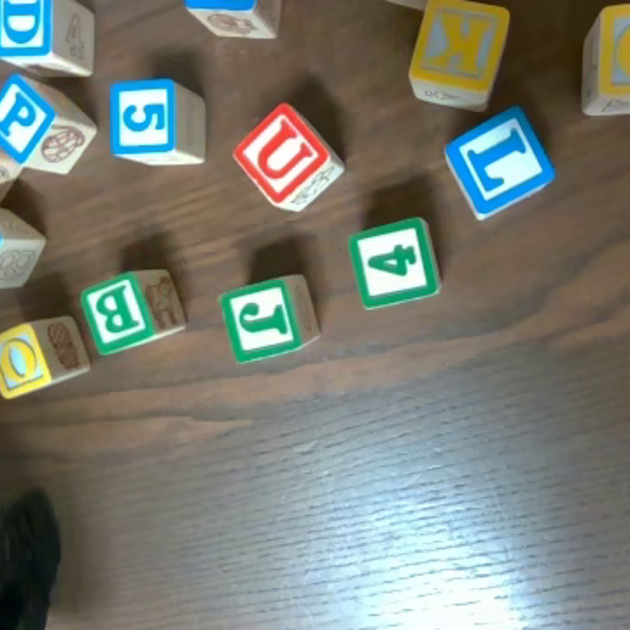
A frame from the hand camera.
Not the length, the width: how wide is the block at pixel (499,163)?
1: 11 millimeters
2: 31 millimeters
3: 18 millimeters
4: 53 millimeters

2

